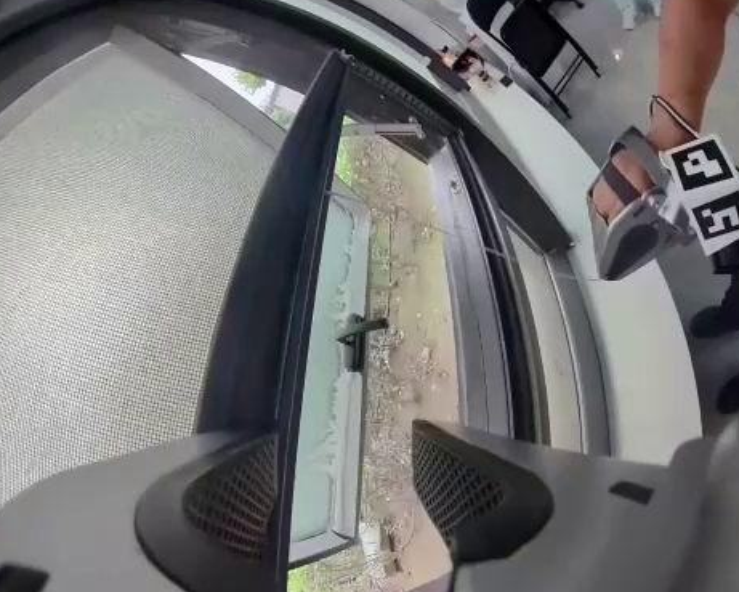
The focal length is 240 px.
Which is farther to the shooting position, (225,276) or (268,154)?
(268,154)

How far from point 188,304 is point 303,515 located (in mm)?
397

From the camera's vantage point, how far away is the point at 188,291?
28.6cm

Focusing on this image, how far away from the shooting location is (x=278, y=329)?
123 millimetres

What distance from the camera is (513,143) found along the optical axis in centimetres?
114.1

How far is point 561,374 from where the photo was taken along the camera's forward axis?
2.358ft

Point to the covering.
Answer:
(48,255)

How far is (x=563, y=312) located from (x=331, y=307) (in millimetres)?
842

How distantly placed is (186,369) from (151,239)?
187 mm

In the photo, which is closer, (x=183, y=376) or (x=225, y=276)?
(x=183, y=376)

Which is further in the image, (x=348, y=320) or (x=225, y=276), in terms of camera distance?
(x=348, y=320)

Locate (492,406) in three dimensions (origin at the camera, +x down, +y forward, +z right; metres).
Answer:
(0.134, 0.266, 0.154)

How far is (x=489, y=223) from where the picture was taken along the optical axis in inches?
14.00

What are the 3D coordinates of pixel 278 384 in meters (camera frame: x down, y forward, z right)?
(0.046, 0.115, -0.047)

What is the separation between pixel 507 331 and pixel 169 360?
425 millimetres

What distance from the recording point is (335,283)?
53.3cm

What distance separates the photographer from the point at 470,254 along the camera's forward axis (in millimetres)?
377

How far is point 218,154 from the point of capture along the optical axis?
0.375m
